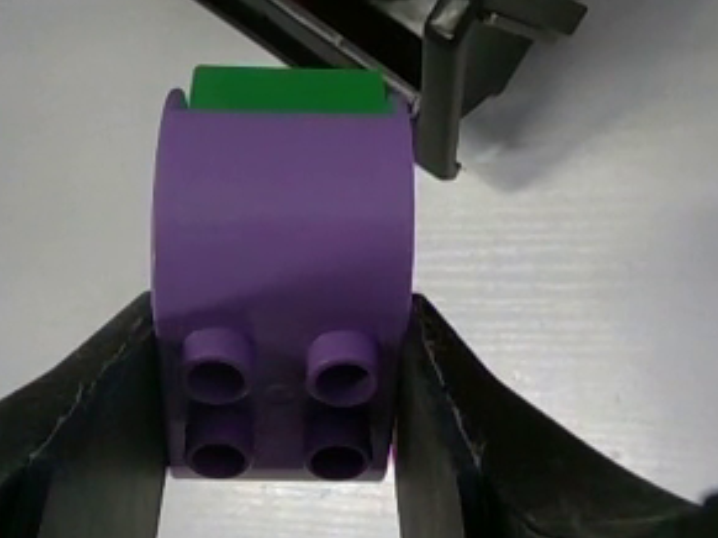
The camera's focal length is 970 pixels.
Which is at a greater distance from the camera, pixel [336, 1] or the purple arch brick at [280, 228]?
pixel [336, 1]
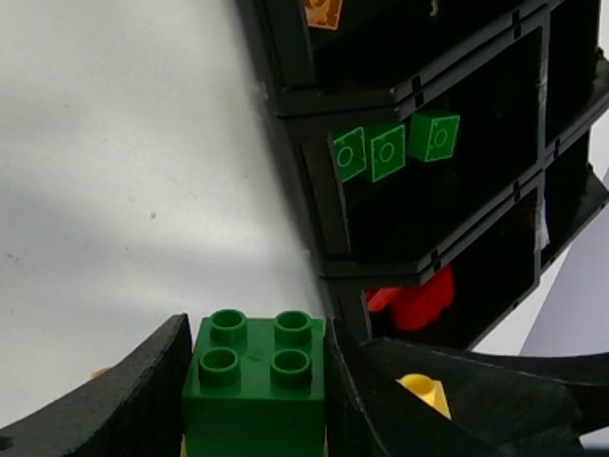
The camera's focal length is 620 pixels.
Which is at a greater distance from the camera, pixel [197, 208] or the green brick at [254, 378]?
pixel [197, 208]
